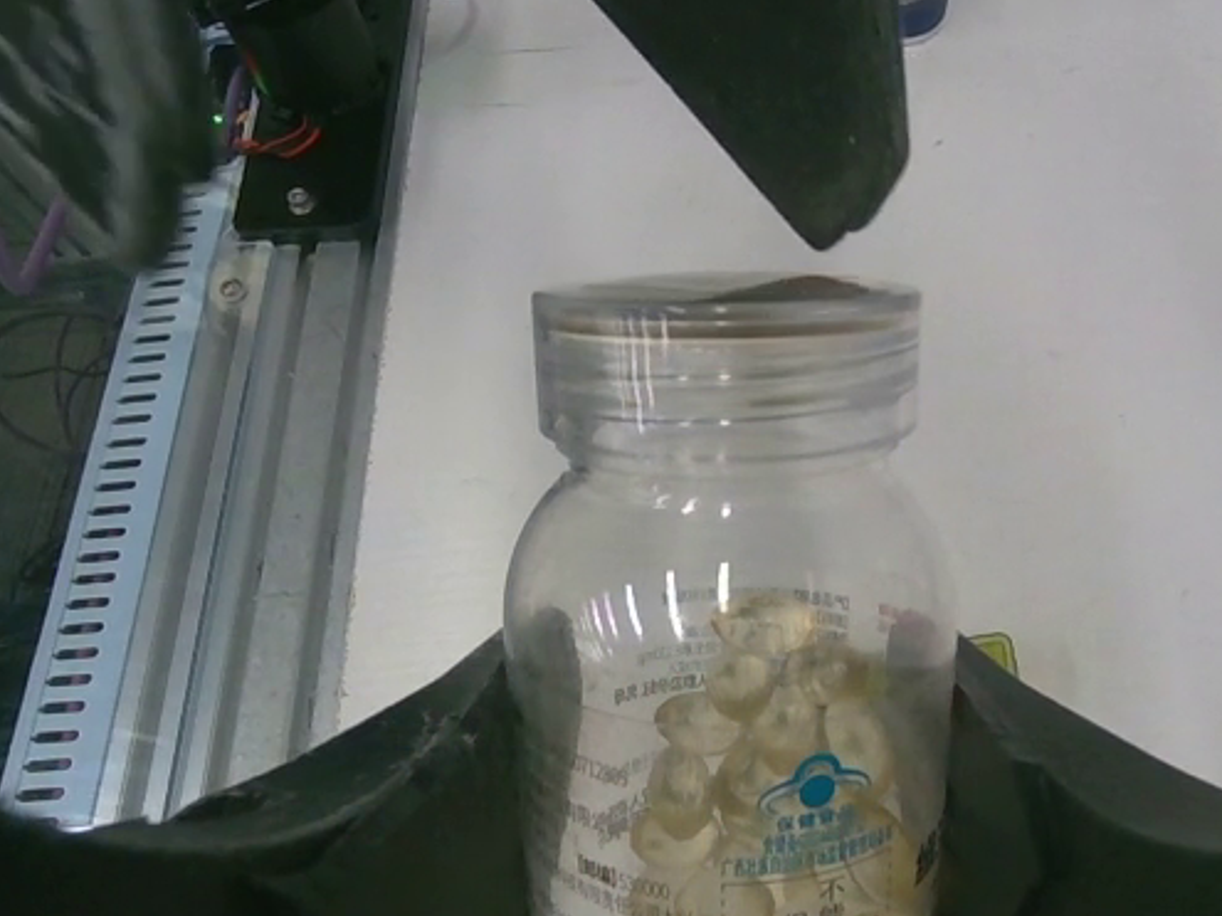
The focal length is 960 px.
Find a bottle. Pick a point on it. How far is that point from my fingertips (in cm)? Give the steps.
Where the fingertips would meet: pixel (735, 629), depth ~ 14.9 cm
Bottle: pixel (731, 618), depth ~ 8.7 cm
Forward = object depth - fingertip depth = 8.7 - 14.9 = -6.2 cm
Right of the fingertips ~ 0.0 cm
Down from the fingertips ~ -0.8 cm
Total distance = sqrt(forward**2 + right**2 + down**2) = sqrt((-6.2)**2 + 0.0**2 + (-0.8)**2) = 6.3 cm
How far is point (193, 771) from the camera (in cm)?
36.3
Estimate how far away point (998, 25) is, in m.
0.526
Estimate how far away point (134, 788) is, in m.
0.361
